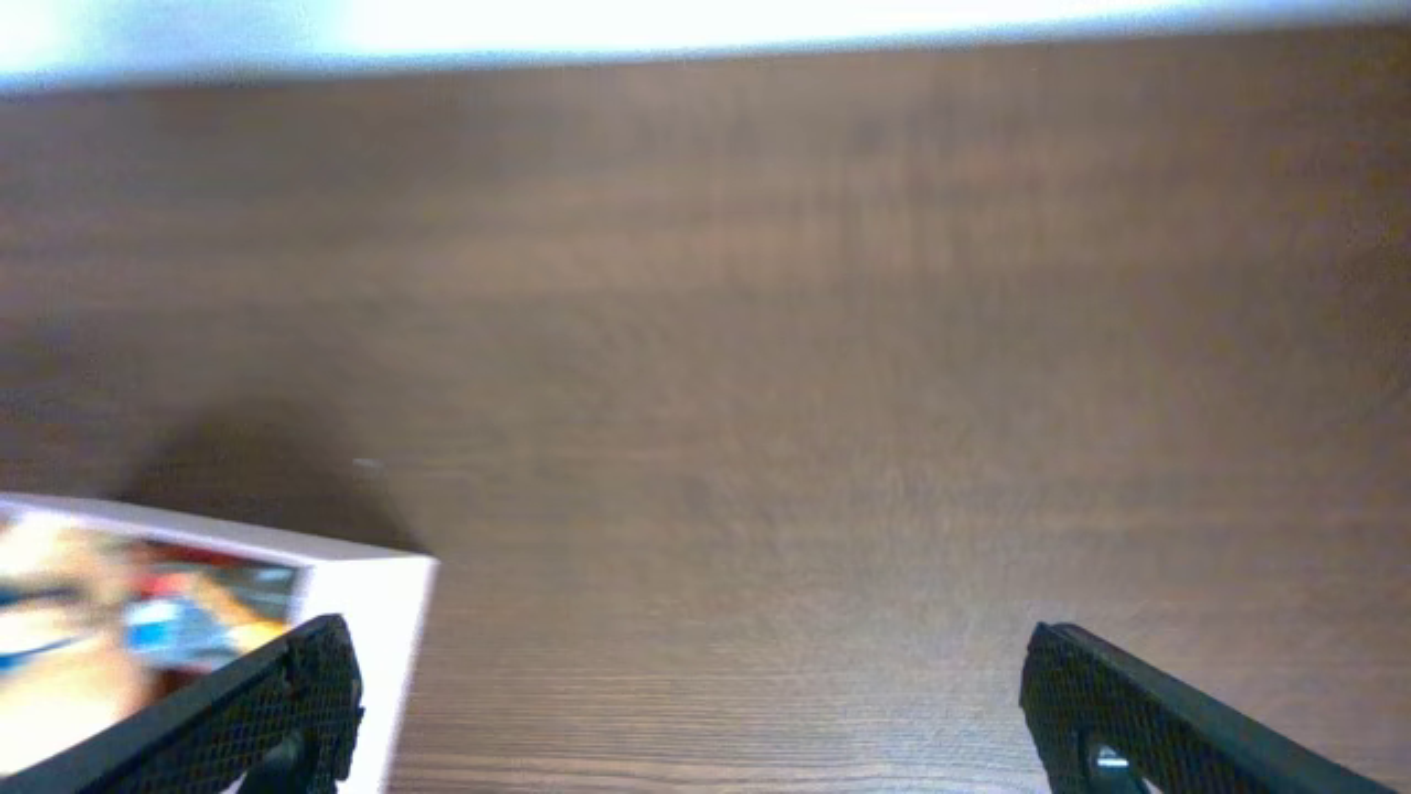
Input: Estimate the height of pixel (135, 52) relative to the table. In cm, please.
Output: 2.5 centimetres
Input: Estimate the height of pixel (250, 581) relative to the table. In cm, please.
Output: 7.2 centimetres
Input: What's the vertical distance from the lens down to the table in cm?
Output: 36.8 centimetres
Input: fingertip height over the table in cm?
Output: 26.8 centimetres
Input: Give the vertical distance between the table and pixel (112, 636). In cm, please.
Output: 4.5 centimetres
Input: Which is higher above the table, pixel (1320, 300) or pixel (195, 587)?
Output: Pixel (195, 587)
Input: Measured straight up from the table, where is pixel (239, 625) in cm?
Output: 7.5 centimetres
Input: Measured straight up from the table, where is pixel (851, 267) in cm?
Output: 0.0 centimetres
